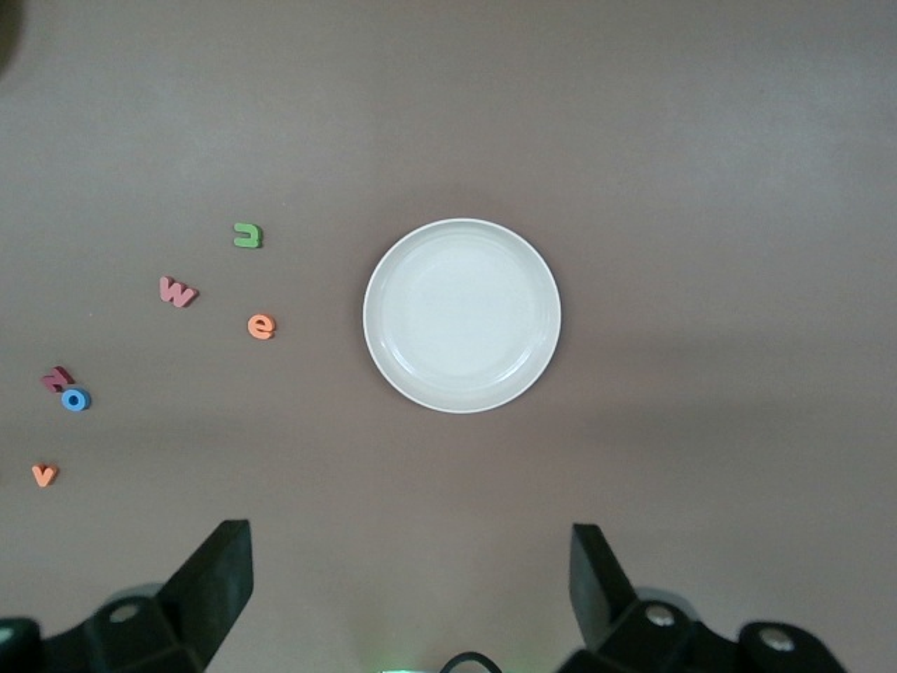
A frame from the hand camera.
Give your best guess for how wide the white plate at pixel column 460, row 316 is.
197 mm
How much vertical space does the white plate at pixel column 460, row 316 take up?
20 mm
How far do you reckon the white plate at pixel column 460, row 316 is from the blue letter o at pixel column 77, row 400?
430 mm
